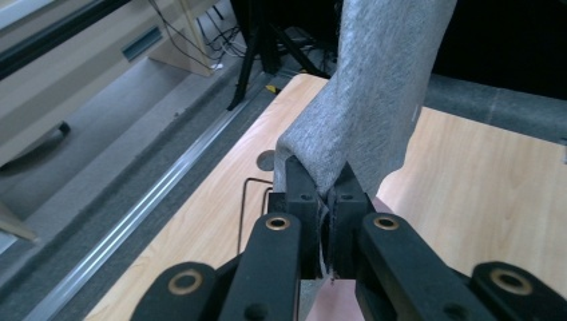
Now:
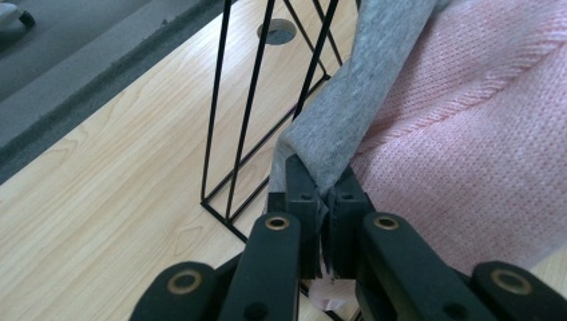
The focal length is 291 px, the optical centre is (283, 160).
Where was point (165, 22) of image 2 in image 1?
[176, 114]
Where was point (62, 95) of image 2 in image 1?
[96, 189]
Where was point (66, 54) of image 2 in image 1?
[97, 152]
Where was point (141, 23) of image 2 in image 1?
[157, 118]
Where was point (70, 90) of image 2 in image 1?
[102, 184]
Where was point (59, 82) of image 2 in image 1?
[93, 178]
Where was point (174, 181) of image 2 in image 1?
hidden
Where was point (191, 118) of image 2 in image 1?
[221, 233]
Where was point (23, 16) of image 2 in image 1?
[62, 126]
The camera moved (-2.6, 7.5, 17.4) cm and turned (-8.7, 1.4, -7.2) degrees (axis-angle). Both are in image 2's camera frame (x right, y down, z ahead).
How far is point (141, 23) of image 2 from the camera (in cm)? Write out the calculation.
Same point in image 1: (157, 118)
Lens distortion: small
Without the rotation = (157, 118) rotated by (8.7, -1.4, 7.2) degrees = (153, 54)
Shift in y = 54 - 23 = 31 px
Pixels from centre = 54 - 160 = -106 px
Depth = (focal length * move down - pixels from centre * move ahead) / shift = (291 * 7.5 - (-106) * 17.4) / 31 = (2182.5 - (-1844.4)) / 31 = 4026.9 / 31 = 129.9 cm
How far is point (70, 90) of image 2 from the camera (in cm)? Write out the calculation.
Same point in image 1: (102, 184)
Lens distortion: small
Without the rotation = (102, 184) rotated by (8.7, -1.4, 7.2) degrees = (92, 116)
Shift in y = 116 - 90 = 26 px
Pixels from centre = 116 - 160 = -44 px
Depth = (focal length * move down - pixels from centre * move ahead) / shift = (291 * 7.5 - (-44) * 17.4) / 26 = (2182.5 - (-765.6)) / 26 = 2948.1 / 26 = 113.4 cm
